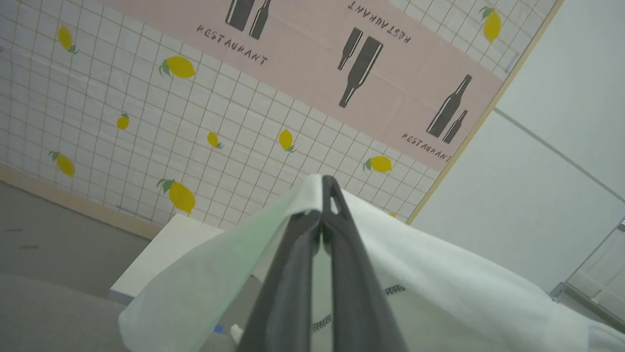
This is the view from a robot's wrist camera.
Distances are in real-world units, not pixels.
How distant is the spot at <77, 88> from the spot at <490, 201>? 1472 mm
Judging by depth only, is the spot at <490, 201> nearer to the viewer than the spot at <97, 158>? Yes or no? no
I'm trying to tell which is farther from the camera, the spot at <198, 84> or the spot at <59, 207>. the spot at <59, 207>
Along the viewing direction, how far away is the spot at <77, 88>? 588 mm
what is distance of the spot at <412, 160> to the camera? 708 mm
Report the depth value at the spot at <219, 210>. 736 mm
